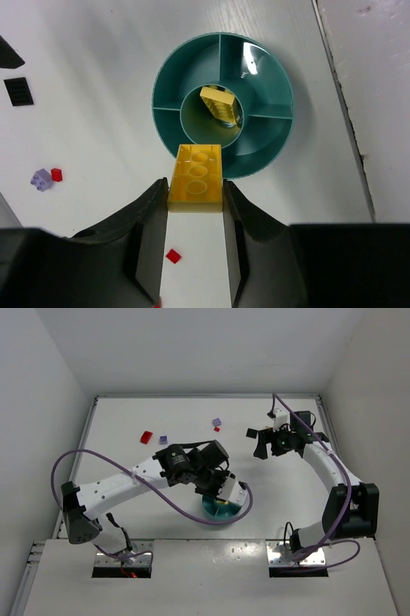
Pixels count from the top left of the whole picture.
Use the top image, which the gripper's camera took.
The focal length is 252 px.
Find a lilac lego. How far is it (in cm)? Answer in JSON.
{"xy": [41, 180], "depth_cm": 48.0}
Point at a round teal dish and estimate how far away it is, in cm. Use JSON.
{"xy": [268, 138], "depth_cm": 31.4}
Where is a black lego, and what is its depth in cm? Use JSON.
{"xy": [18, 92], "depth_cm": 44.1}
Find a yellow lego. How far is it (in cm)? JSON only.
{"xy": [195, 176], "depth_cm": 15.5}
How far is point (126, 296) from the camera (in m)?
0.07
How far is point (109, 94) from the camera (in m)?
0.39
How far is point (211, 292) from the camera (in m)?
0.48
